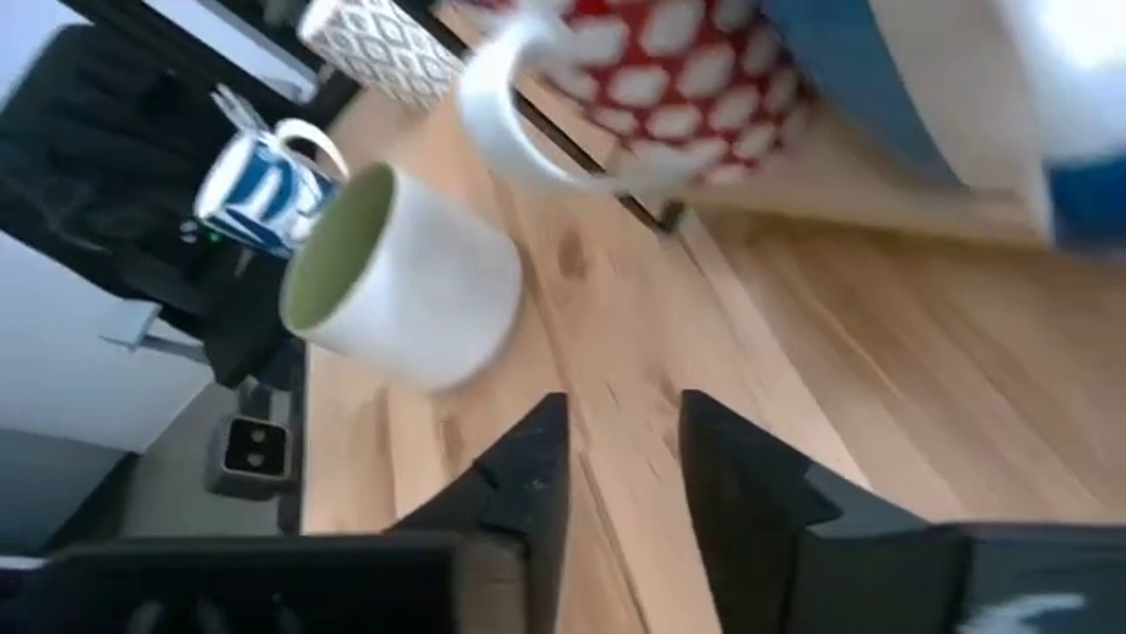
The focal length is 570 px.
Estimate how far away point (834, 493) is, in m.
0.07
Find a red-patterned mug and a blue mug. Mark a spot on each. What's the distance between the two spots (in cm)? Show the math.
Red-patterned mug: pixel (674, 69), depth ~ 14.4 cm
Blue mug: pixel (264, 194), depth ~ 40.8 cm
Offset across the image ~ 25.0 cm
Depth offset = 40.8 - 14.4 = 26.4 cm
Distance = sqrt(offset across the image**2 + depth offset**2) = sqrt(25.0**2 + 26.4**2) = 36.4 cm
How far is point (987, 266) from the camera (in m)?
0.18
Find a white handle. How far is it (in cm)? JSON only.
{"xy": [533, 36], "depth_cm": 13.0}
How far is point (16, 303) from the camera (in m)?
2.36
